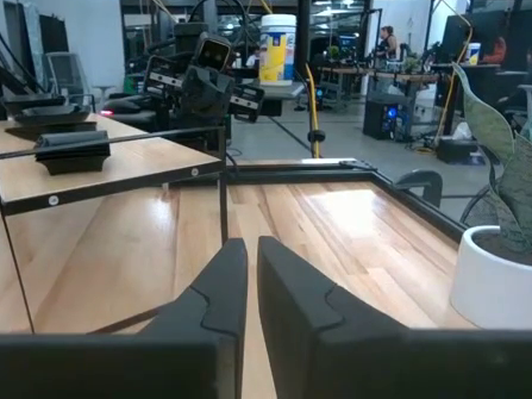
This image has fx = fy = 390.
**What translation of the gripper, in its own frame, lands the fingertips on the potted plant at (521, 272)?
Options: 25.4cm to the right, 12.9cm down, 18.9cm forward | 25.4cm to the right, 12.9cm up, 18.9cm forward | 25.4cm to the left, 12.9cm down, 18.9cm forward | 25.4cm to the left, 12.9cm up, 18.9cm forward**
25.4cm to the right, 12.9cm down, 18.9cm forward

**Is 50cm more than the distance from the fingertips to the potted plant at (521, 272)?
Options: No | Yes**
Yes

